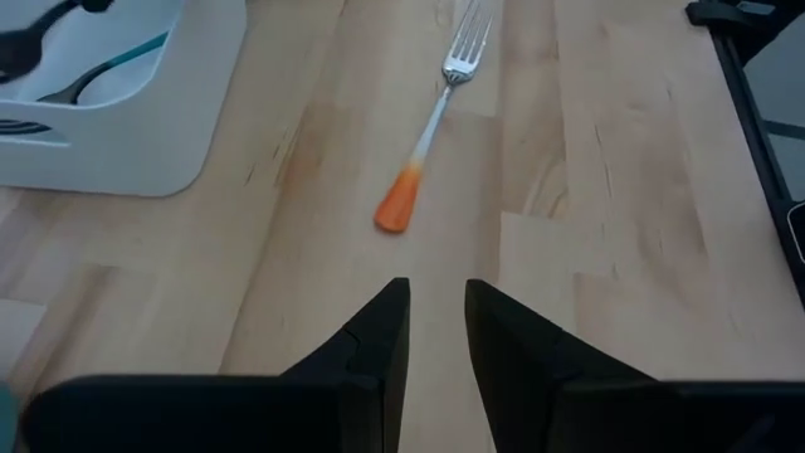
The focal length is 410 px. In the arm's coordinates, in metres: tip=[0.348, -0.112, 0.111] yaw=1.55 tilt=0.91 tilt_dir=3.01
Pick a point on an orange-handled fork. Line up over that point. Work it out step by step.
Orange-handled fork: pixel (395, 209)
Going straight down, the gripper lands at: (394, 387)
Error right in the image: about -0.002 m
Error up in the image: about 0.102 m
Image right, in the arm's axes = (cos(yaw), sin(yaw)) = (cos(1.55), sin(1.55)) = (0.021, 1.000)
Image up, in the arm's axes = (-sin(yaw), cos(yaw)) = (-1.000, 0.021)
Move = error right * image right + error up * image up = -0.002 * (0.021, 1.000) + 0.102 * (-1.000, 0.021) = (-0.102, 0.000) m
New position = tip + move = (0.348, -0.112) + (-0.102, 0.000) = (0.246, -0.112) m
Length of the move = sqrt((-0.102)^2 + 0.000^2) = 0.102 m
Already lined up (within 0.02 m)? 0.102 >= 0.02, so no
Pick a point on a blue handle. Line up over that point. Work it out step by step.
Blue handle: pixel (113, 63)
Going straight down, the gripper lands at: (394, 387)
Error right in the image: about -0.186 m
Error up in the image: about 0.183 m
Image right, in the arm's axes = (cos(yaw), sin(yaw)) = (cos(1.55), sin(1.55)) = (0.021, 1.000)
Image up, in the arm's axes = (-sin(yaw), cos(yaw)) = (-1.000, 0.021)
Move = error right * image right + error up * image up = -0.186 * (0.021, 1.000) + 0.183 * (-1.000, 0.021) = (-0.187, -0.182) m
New position = tip + move = (0.348, -0.112) + (-0.187, -0.182) = (0.161, -0.294) m
Length of the move = sqrt((-0.187)^2 + (-0.182)^2) = 0.261 m
Already lined up (within 0.02 m)? 0.261 >= 0.02, so no
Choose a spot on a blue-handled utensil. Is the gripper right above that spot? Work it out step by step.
Blue-handled utensil: pixel (73, 89)
Going straight down, the gripper lands at: (394, 387)
Error right in the image: about -0.202 m
Error up in the image: about 0.160 m
Image right, in the arm's axes = (cos(yaw), sin(yaw)) = (cos(1.55), sin(1.55)) = (0.021, 1.000)
Image up, in the arm's axes = (-sin(yaw), cos(yaw)) = (-1.000, 0.021)
Move = error right * image right + error up * image up = -0.202 * (0.021, 1.000) + 0.160 * (-1.000, 0.021) = (-0.164, -0.199) m
New position = tip + move = (0.348, -0.112) + (-0.164, -0.199) = (0.184, -0.311) m
Length of the move = sqrt((-0.164)^2 + (-0.199)^2) = 0.258 m
Lined up (within 0.02 m)? 0.258 >= 0.02, so no
